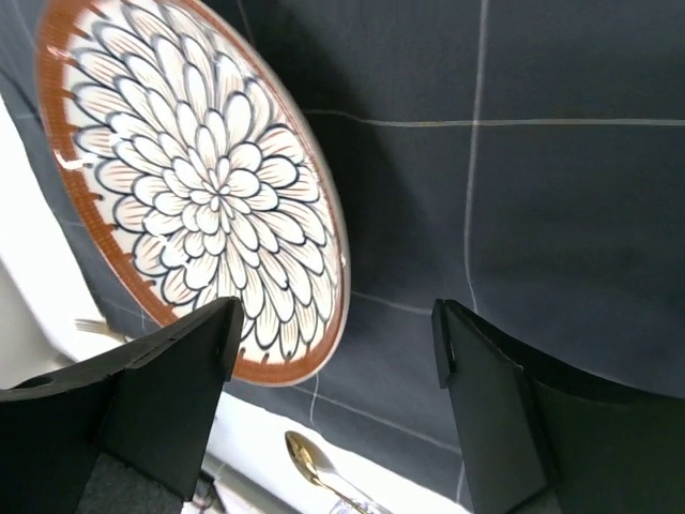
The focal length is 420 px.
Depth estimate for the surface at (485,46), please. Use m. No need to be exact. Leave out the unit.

0.13

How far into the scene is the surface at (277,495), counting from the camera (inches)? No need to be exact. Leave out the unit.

17

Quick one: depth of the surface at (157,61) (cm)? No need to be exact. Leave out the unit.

20

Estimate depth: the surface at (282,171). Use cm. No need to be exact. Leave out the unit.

19

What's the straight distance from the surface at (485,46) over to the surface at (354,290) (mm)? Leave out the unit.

121

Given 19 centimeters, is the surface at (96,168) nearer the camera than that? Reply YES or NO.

NO

